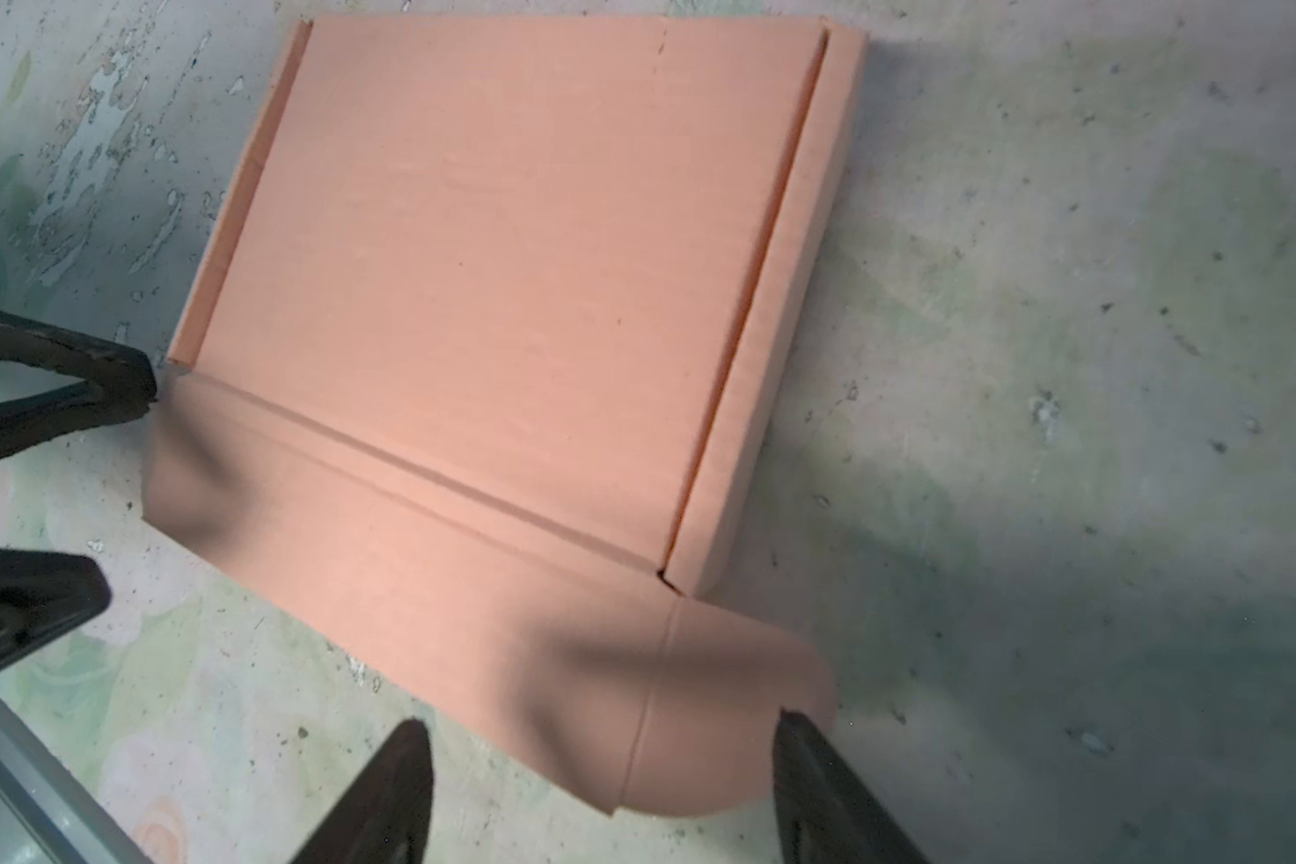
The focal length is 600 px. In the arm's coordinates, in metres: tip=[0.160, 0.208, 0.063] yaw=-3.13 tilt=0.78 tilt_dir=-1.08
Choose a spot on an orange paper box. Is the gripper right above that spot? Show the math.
Orange paper box: pixel (481, 344)
Spot straight below the gripper: (615, 727)
Offset right in the picture: about -0.028 m
Offset up in the picture: about 0.068 m
Picture right, in the arm's axes = (cos(yaw), sin(yaw)) = (cos(-3.13), sin(-3.13)) = (-1.000, -0.012)
Picture up, in the arm's axes = (-sin(yaw), cos(yaw)) = (0.012, -1.000)
Move = offset right * picture right + offset up * picture up = -0.028 * (-1.000, -0.012) + 0.068 * (0.012, -1.000) = (0.029, -0.068) m
Goal = tip + move = (0.160, 0.208) + (0.029, -0.068) = (0.189, 0.140) m
Length of the move = sqrt(0.029^2 + (-0.068)^2) = 0.074 m
Lined up (within 0.02 m)? 0.074 >= 0.02, so no
